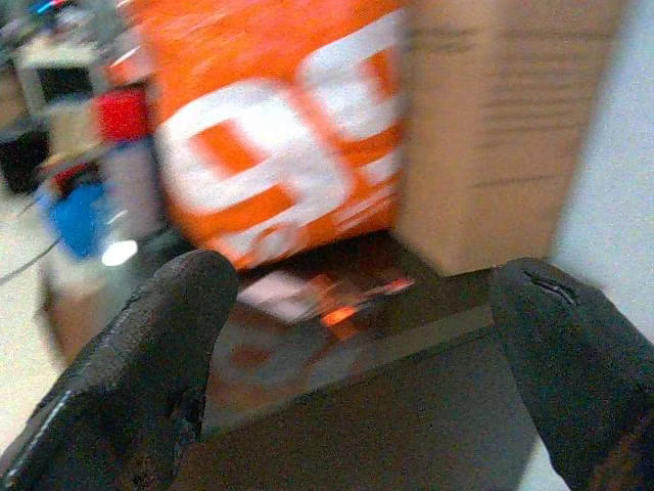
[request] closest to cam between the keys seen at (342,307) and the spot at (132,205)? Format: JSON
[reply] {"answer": "keys seen at (342,307)"}
